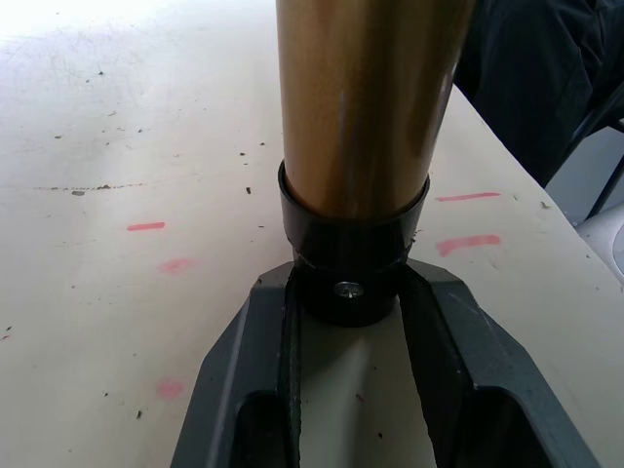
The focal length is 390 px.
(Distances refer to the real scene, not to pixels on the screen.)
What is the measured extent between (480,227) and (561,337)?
0.137 ft

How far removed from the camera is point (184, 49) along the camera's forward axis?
0.205 meters

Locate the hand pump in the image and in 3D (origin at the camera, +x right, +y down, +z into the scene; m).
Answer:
[361, 126], at (0.007, -0.016, 0.058)

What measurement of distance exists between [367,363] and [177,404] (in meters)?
0.045

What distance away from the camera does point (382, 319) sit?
0.101 metres

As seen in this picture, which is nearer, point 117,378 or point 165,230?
point 117,378

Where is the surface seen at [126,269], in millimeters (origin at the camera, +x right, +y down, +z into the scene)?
(-54, 10, 110)

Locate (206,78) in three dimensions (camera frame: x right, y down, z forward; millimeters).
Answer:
(-53, -76, 187)

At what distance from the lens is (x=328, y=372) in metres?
0.092

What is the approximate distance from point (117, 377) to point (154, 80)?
14.7 centimetres

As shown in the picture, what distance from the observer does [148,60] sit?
19.5 cm

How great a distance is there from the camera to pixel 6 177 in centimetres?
13.3

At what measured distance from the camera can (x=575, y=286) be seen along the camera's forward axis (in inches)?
4.50

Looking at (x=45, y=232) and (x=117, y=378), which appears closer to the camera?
(x=117, y=378)

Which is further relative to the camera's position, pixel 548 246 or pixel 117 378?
pixel 548 246

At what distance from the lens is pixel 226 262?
0.113 meters

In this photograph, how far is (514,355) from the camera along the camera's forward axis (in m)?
0.062

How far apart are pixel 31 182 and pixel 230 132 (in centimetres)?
7.4
